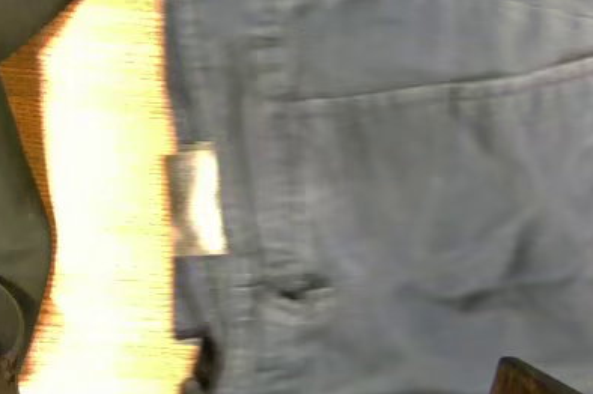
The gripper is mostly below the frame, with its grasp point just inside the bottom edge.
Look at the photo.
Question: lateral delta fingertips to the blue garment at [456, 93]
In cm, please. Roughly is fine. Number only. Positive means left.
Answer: -9

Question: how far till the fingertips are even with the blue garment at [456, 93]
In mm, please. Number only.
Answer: 161

